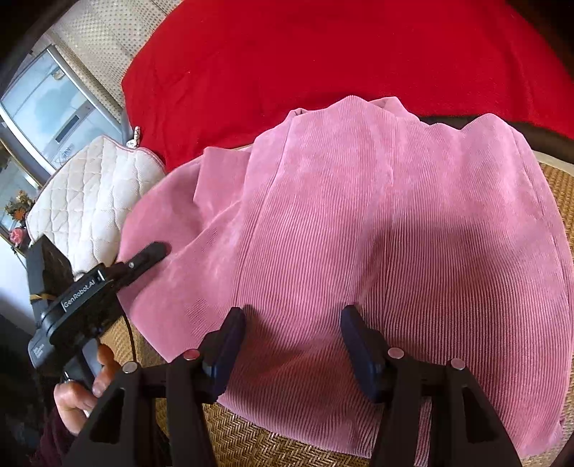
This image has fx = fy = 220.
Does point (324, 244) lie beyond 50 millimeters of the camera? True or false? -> true
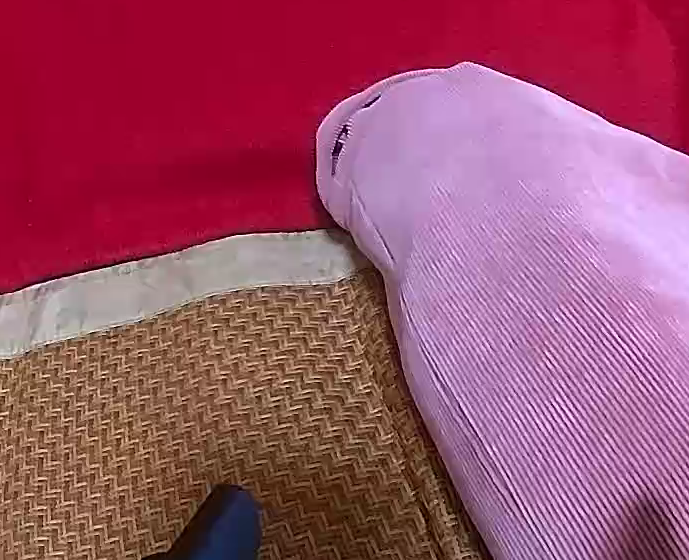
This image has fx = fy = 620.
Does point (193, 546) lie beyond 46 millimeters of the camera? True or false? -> true
